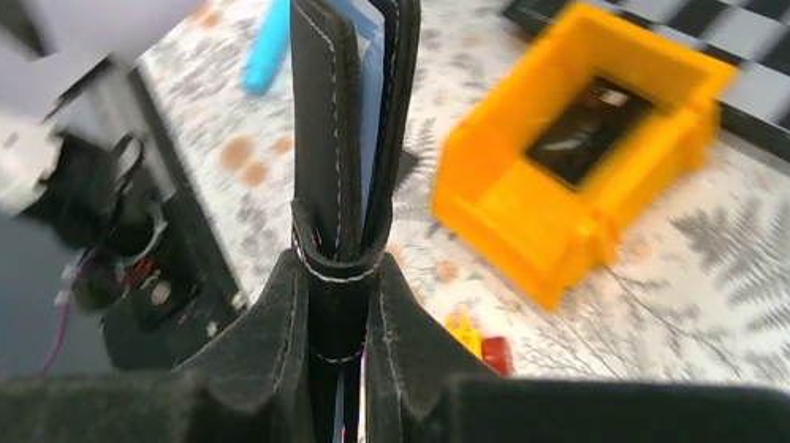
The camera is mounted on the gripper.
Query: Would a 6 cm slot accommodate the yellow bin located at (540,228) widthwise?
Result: No
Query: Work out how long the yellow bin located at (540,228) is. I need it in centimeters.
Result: 18.4 cm
